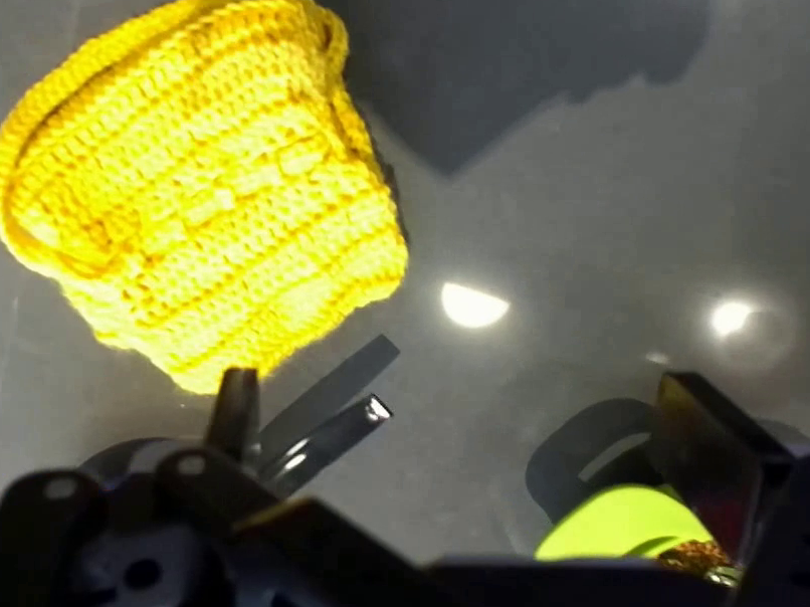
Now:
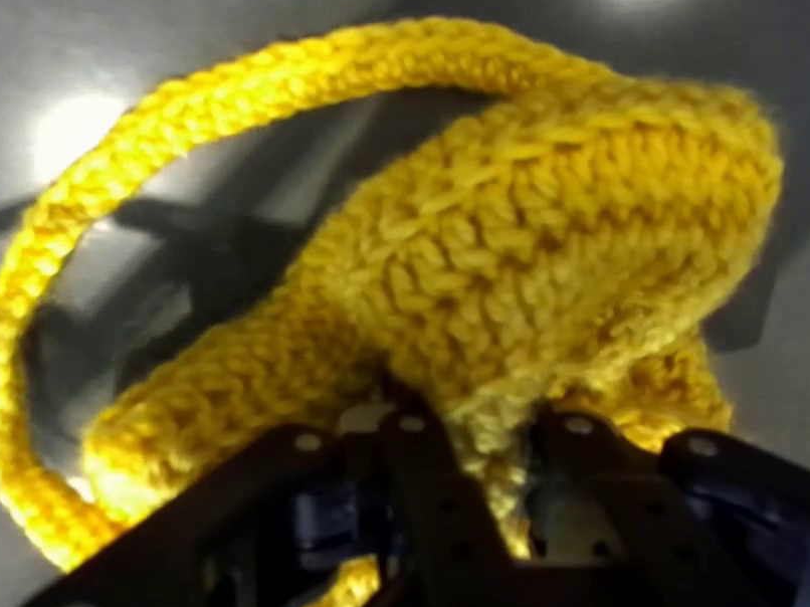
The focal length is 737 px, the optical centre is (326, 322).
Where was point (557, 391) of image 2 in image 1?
moved
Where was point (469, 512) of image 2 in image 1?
on the gripper
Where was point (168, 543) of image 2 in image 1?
on the gripper
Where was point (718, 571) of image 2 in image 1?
on the gripper
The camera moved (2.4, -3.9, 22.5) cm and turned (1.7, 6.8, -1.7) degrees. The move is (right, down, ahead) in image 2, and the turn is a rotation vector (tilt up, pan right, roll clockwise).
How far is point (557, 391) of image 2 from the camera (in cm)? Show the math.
Same point in image 1: it moved, so can't triangulate
Depth ≈ 13.3 cm
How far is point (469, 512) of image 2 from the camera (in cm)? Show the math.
Same point in image 1: it moves with the camera, so can't triangulate
Depth ≈ 9.7 cm
